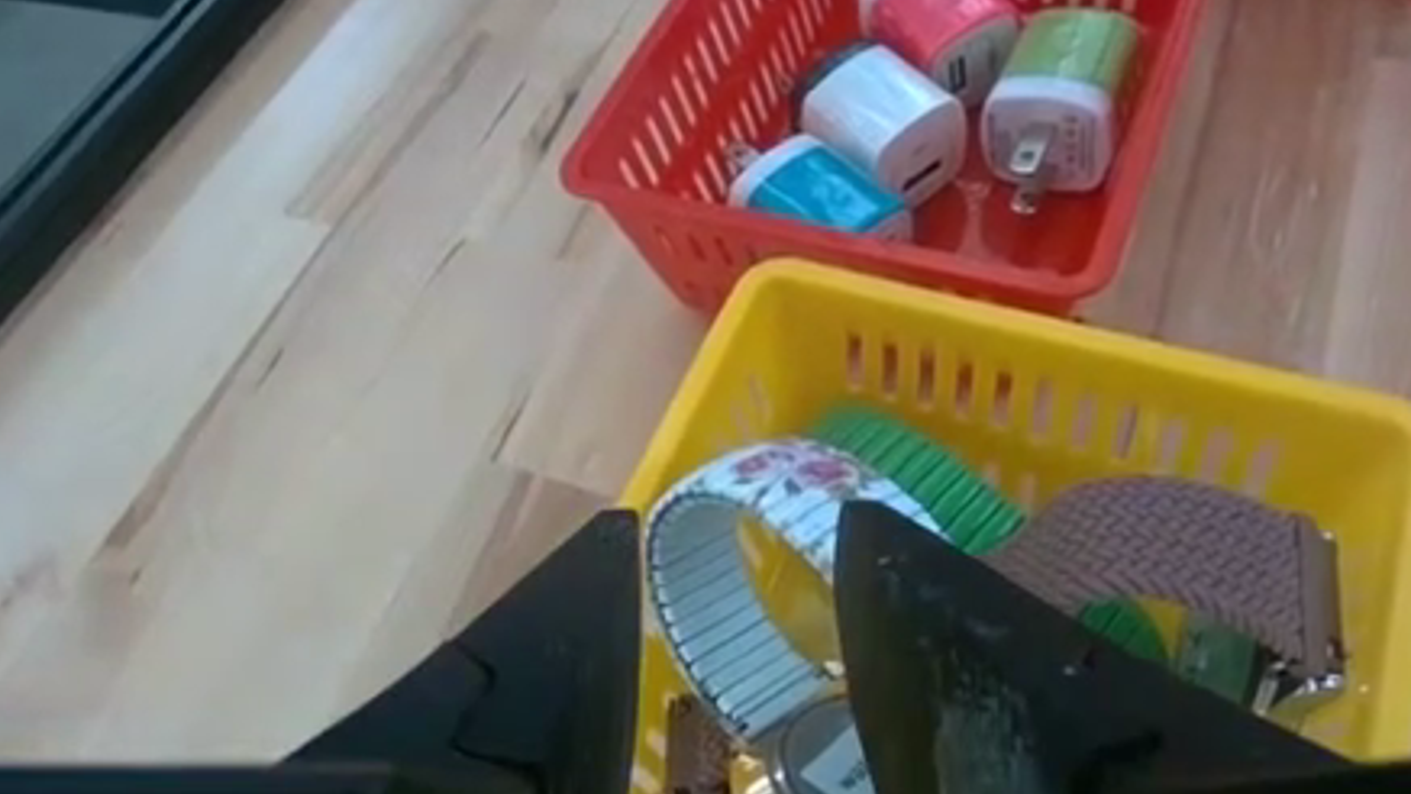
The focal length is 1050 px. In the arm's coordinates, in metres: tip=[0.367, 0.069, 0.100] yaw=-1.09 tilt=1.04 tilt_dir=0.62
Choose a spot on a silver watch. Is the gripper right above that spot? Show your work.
Silver watch: pixel (815, 789)
Going straight down, the gripper lands at: (823, 764)
Offset right in the picture ≈ -0.002 m
Offset up in the picture ≈ -0.004 m
Picture right, in the arm's axes = (cos(yaw), sin(yaw)) = (cos(-1.09), sin(-1.09)) = (0.462, -0.887)
Picture up, in the arm's axes = (-sin(yaw), cos(yaw)) = (0.887, 0.462)
Move = offset right × picture right + offset up × picture up = -0.002 × (0.462, -0.887) + (-0.004) × (0.887, 0.462) = (-0.004, 0.000) m
Target = tip + move = (0.367, 0.069) + (-0.004, 0.000) = (0.363, 0.069) m
Distance to move = √((-0.004)² + 0.000²) = 0.004 m
Lined up (within 0.02 m)? 0.004 < 0.02, so yes
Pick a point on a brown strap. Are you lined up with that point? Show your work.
Brown strap: pixel (1196, 572)
Going straight down, the gripper lands at: (823, 764)
Offset right in the picture ≈ 0.054 m
Offset up in the picture ≈ 0.013 m
Picture right, in the arm's axes = (cos(yaw), sin(yaw)) = (cos(-1.09), sin(-1.09)) = (0.462, -0.887)
Picture up, in the arm's axes = (-sin(yaw), cos(yaw)) = (0.887, 0.462)
Move = offset right × picture right + offset up × picture up = 0.054 × (0.462, -0.887) + 0.013 × (0.887, 0.462) = (0.036, -0.042) m
Target = tip + move = (0.367, 0.069) + (0.036, -0.042) = (0.403, 0.027) m
Distance to move = √(0.036² + (-0.042)²) = 0.055 m
Lined up (within 0.02 m)? 0.055 ≥ 0.02, so no
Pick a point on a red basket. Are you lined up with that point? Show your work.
Red basket: pixel (711, 56)
Going straight down, the gripper lands at: (823, 764)
Offset right in the picture ≈ -0.009 m
Offset up in the picture ≈ 0.174 m
Picture right, in the arm's axes = (cos(yaw), sin(yaw)) = (cos(-1.09), sin(-1.09)) = (0.462, -0.887)
Picture up, in the arm's axes = (-sin(yaw), cos(yaw)) = (0.887, 0.462)
Move = offset right × picture right + offset up × picture up = -0.009 × (0.462, -0.887) + 0.174 × (0.887, 0.462) = (0.150, 0.088) m
Target = tip + move = (0.367, 0.069) + (0.150, 0.088) = (0.517, 0.157) m
Distance to move = √(0.150² + 0.088²) = 0.174 m
Lined up (within 0.02 m)? 0.174 ≥ 0.02, so no
